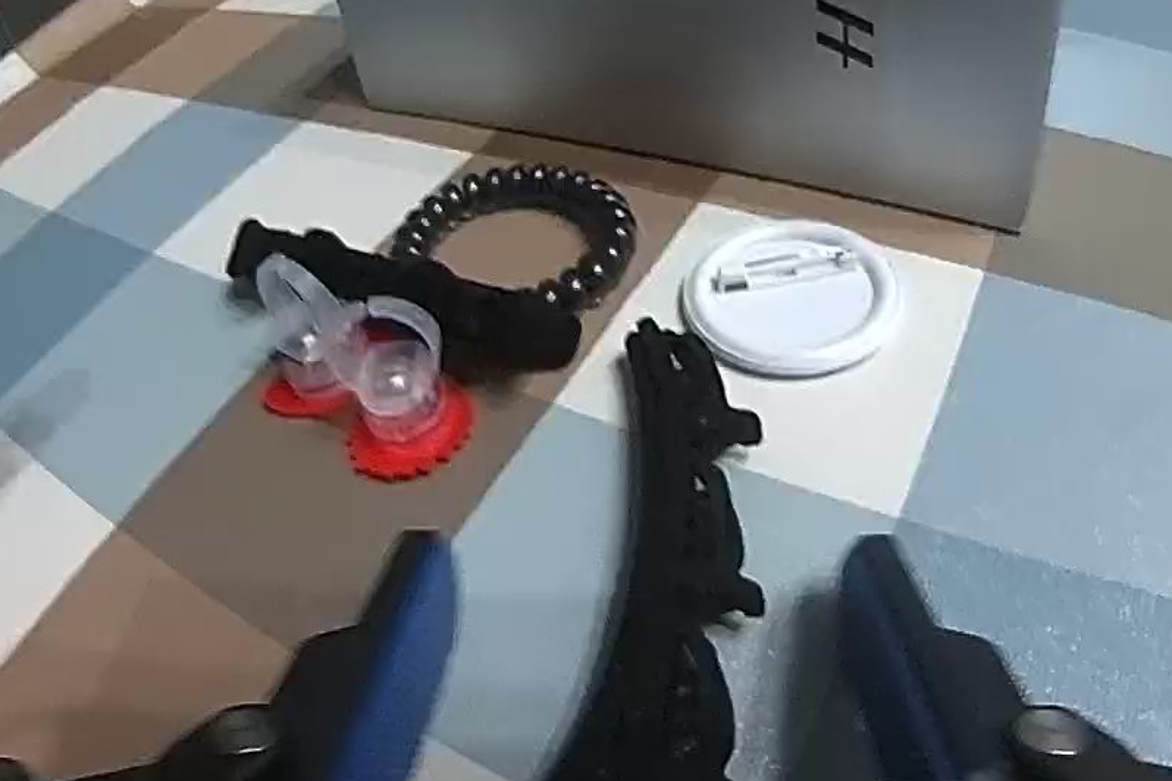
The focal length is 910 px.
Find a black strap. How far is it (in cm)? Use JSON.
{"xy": [413, 284], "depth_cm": 16.0}
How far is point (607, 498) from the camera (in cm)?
14.6
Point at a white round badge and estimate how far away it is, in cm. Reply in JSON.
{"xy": [809, 295], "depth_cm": 17.2}
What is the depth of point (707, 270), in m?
0.179
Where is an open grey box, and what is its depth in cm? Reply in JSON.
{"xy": [699, 46], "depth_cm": 18.8}
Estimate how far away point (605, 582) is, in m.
0.135
